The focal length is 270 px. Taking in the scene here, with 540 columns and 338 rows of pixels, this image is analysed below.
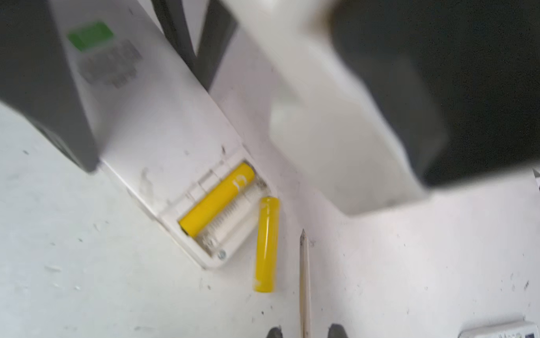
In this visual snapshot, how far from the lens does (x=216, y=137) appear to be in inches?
4.61

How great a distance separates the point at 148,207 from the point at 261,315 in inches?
3.68

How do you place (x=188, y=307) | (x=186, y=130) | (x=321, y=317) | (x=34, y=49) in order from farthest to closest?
(x=321, y=317) > (x=188, y=307) > (x=186, y=130) > (x=34, y=49)

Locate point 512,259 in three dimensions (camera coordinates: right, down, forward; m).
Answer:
(0.312, 0.108, 0.300)

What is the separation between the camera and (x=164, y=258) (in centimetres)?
14.0

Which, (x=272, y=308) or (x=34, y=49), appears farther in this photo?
(x=272, y=308)

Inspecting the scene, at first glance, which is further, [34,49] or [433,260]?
[433,260]

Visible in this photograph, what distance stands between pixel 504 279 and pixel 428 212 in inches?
6.01

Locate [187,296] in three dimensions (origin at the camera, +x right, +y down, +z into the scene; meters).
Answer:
(-0.043, 0.064, 0.139)

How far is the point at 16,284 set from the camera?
11.6cm

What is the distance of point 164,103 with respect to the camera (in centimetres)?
11.1

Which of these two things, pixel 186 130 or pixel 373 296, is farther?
pixel 373 296

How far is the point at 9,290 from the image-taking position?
0.11 meters

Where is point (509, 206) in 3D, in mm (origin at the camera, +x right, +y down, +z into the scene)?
(334, 48, 332)

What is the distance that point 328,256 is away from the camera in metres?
0.18

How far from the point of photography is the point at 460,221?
0.27 metres

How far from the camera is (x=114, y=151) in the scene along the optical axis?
0.331ft

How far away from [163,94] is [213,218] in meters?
0.05

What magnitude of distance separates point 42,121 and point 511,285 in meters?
0.44

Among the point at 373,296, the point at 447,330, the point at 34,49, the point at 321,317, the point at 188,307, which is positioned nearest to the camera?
the point at 34,49

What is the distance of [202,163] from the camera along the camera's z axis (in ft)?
0.37

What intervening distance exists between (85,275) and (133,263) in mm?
19

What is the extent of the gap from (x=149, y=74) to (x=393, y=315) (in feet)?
0.72
